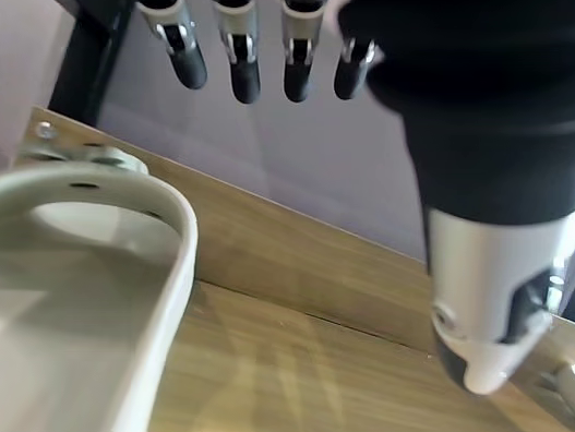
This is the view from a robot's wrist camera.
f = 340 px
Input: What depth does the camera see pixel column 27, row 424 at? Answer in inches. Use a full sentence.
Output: Pixel column 27, row 424 lies at roughly 4.1 in from the camera.
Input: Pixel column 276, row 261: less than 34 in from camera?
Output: yes
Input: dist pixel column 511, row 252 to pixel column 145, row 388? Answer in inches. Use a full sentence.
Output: The direct distance between pixel column 511, row 252 and pixel column 145, row 388 works out to 4.3 in.
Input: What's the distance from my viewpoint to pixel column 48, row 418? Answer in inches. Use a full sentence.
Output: Judging by eye, pixel column 48, row 418 is 4.2 in from the camera.
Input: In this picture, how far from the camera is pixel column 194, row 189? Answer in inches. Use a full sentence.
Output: From the viewpoint of this photo, pixel column 194, row 189 is 12.6 in away.
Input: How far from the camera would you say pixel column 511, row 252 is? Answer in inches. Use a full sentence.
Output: The scene depth at pixel column 511, row 252 is 2.9 in.
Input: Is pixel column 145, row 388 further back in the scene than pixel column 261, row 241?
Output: no
